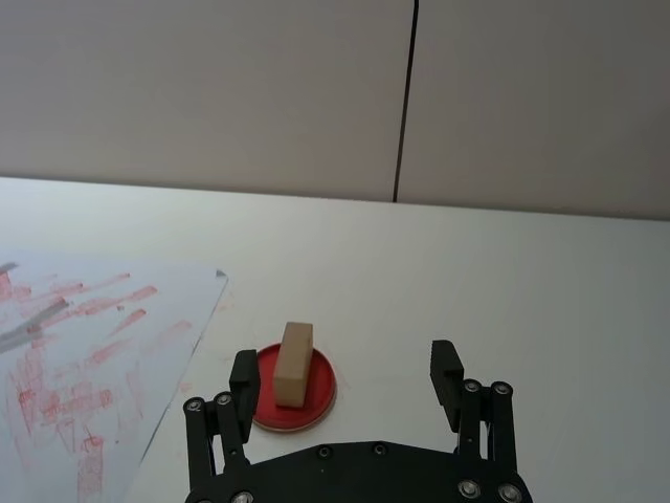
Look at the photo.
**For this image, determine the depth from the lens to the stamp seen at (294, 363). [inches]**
10.1 inches

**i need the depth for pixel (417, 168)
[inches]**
17.6 inches

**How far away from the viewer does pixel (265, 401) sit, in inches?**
10.7 inches

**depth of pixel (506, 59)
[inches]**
14.4 inches

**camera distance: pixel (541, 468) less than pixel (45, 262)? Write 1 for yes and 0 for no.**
1

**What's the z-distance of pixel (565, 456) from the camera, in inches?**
9.9 inches

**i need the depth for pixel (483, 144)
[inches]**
16.6 inches

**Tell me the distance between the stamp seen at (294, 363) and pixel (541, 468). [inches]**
6.4 inches

